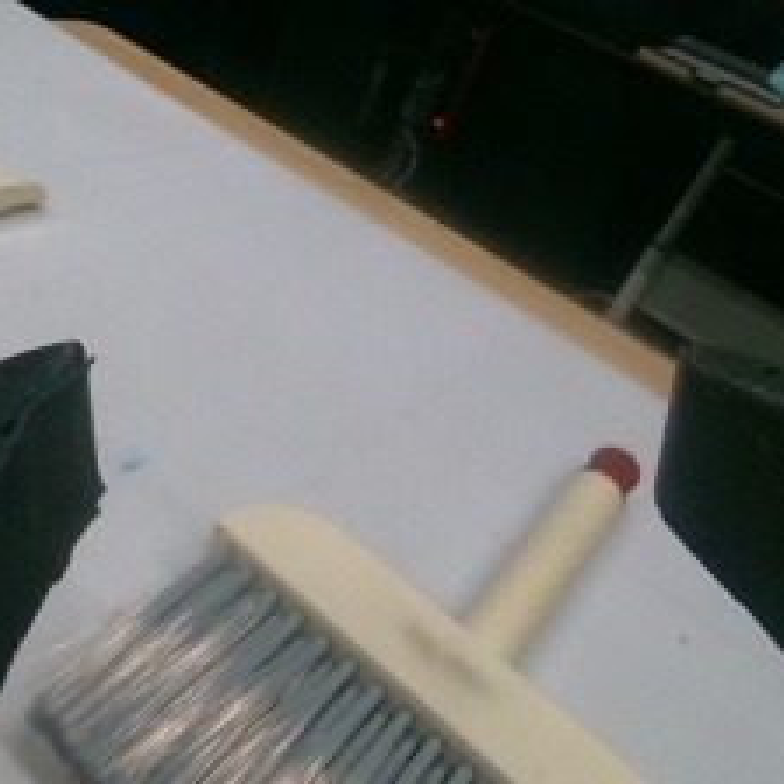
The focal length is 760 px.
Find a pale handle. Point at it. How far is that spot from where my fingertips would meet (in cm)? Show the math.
Where the fingertips would meet: at (377, 408), depth: about 11.2 cm
Pale handle: at (505, 617), depth: about 23.1 cm
Forward = object depth - fingertip depth = 23.1 - 11.2 = 11.9 cm
Right of the fingertips: about 4.9 cm
Down from the fingertips: about 7.1 cm
Total distance = sqrt(forward^2 + right^2 + down^2) = sqrt(11.9^2 + 4.9^2 + 7.1^2) = 14.7 cm
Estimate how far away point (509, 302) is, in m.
0.50
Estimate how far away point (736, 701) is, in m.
0.26
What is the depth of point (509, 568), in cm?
25.2
